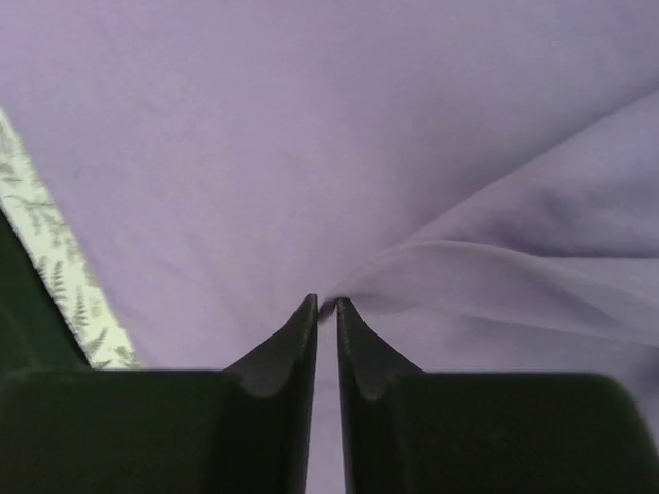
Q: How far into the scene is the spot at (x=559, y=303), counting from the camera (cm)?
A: 19.2
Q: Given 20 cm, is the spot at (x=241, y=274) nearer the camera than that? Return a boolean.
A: False
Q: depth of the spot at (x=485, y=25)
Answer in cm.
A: 20.2
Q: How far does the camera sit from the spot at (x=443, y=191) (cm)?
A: 22.1
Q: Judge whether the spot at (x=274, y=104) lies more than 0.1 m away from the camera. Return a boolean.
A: True
